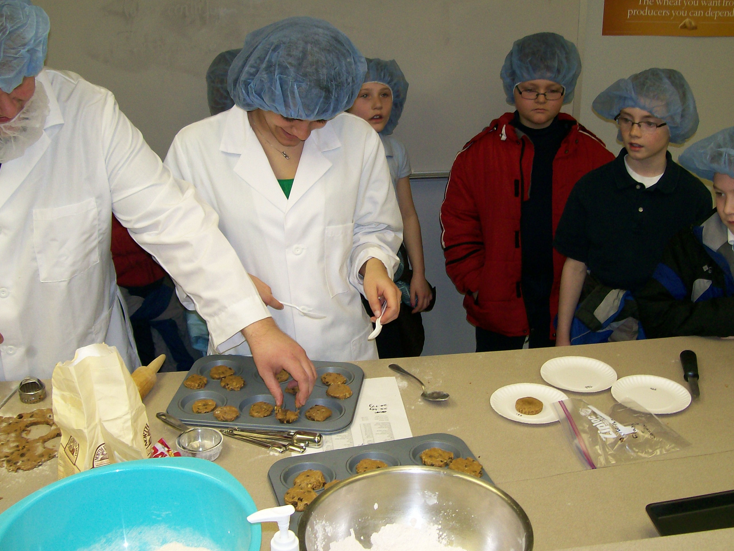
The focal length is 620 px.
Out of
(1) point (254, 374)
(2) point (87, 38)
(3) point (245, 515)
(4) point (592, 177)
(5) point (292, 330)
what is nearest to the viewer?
(3) point (245, 515)

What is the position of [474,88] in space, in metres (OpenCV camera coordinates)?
(0.56, -0.98, 3.18)

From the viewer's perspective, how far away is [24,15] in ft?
4.56

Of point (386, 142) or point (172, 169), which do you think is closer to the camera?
point (172, 169)

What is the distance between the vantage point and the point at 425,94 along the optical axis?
3161mm

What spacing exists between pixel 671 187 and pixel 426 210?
55.2 inches

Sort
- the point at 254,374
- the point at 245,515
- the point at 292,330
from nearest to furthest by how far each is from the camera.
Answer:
the point at 245,515 < the point at 254,374 < the point at 292,330

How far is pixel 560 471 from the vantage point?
1.26m

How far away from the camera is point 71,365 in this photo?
1025 mm

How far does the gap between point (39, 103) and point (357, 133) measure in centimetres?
89

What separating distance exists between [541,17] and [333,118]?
71.0 inches

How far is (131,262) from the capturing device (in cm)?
253

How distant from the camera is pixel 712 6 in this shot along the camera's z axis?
10.3ft

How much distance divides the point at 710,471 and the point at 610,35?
2.58 meters

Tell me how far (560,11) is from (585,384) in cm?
226

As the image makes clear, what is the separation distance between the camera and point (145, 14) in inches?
113

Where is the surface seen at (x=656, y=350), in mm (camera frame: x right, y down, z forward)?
(811, 210, 1721)

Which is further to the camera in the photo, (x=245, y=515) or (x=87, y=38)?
(x=87, y=38)

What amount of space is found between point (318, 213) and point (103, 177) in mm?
597

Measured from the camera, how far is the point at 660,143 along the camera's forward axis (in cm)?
221

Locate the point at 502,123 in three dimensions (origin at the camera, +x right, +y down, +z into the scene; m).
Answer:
(0.59, -0.66, 2.67)

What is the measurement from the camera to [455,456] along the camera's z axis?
4.19 feet

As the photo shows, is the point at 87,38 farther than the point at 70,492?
Yes
